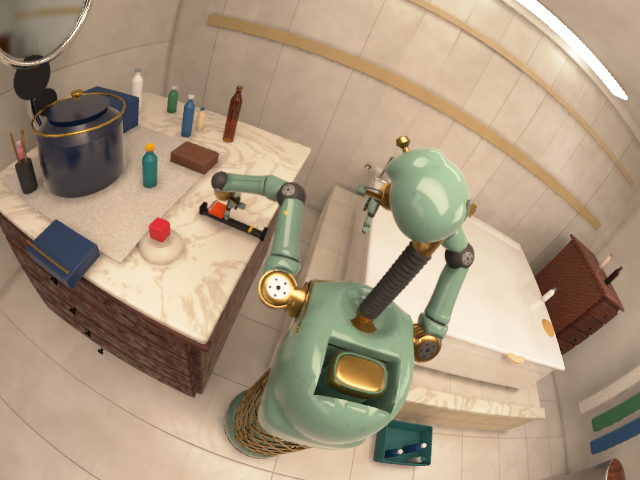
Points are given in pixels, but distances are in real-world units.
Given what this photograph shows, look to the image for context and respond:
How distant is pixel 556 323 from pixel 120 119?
129.21 inches

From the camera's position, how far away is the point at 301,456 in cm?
128.7

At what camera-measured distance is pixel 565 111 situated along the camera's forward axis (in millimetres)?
1642

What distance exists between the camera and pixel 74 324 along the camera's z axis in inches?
43.99

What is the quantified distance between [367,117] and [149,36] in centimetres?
198.4

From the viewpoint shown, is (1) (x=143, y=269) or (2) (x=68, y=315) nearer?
(1) (x=143, y=269)

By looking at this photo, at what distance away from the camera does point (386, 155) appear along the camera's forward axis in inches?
92.56

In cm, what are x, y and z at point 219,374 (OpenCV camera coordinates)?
(-58.7, 78.5, 147.8)

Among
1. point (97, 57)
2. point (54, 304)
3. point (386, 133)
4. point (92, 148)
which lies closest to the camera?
point (92, 148)

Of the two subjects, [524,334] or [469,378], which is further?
[469,378]

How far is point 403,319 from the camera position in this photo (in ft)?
1.88

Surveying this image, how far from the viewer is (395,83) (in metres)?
1.90

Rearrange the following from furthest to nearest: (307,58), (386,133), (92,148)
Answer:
(386,133) → (307,58) → (92,148)

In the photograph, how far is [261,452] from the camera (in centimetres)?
102.8

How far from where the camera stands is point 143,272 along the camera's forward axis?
72.2 centimetres

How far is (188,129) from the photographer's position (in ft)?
4.07

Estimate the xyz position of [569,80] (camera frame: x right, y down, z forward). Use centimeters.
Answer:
(207.1, -132.4, 146.7)

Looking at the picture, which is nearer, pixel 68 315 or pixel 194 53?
pixel 68 315

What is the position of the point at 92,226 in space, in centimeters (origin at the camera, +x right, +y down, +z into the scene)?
(-74.2, -4.4, 73.0)

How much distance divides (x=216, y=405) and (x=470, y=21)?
304.6cm

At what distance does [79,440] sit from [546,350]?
283.3 centimetres

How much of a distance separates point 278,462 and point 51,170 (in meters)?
1.71

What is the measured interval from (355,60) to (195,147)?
1433mm
